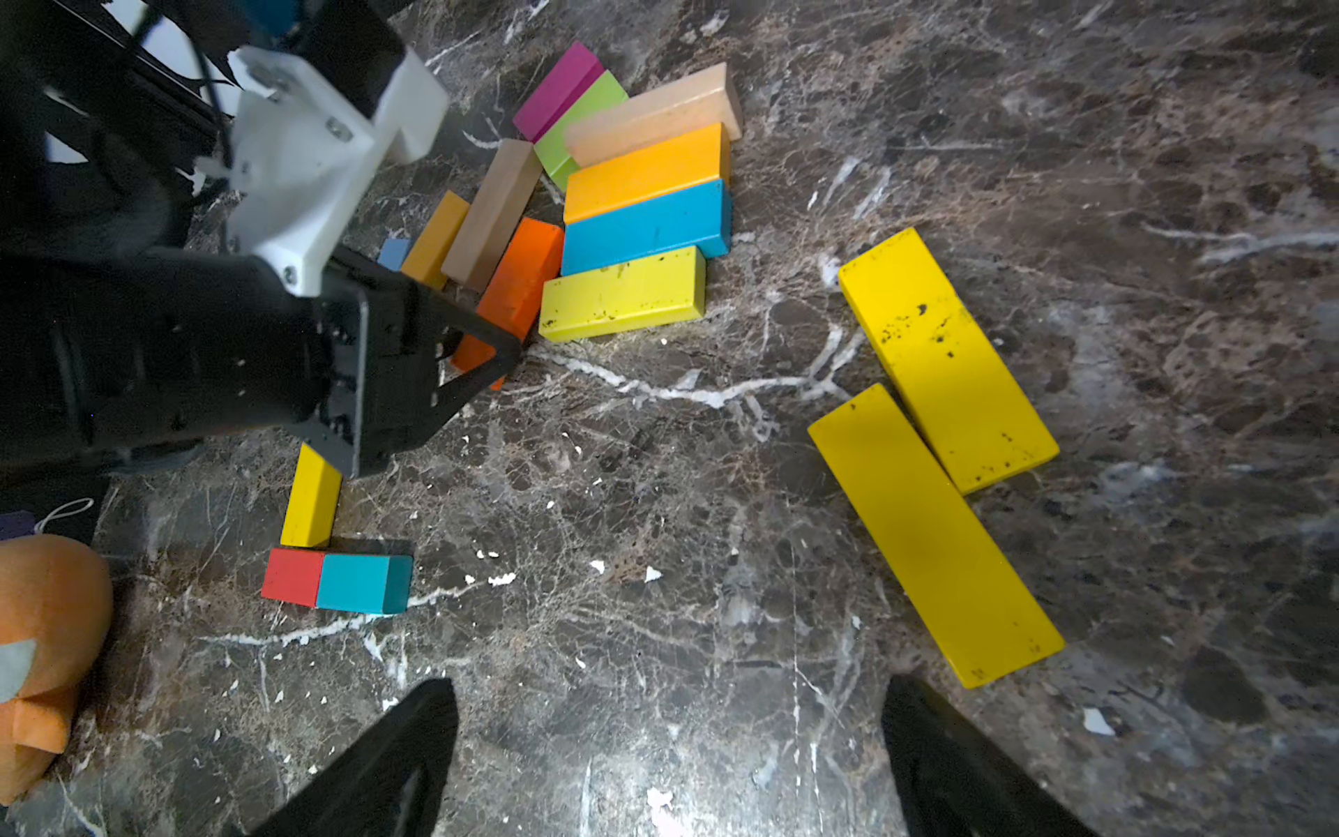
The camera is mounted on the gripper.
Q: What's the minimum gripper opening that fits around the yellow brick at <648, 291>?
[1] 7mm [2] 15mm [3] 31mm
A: [3]
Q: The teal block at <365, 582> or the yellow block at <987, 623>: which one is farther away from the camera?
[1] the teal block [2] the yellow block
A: [1]
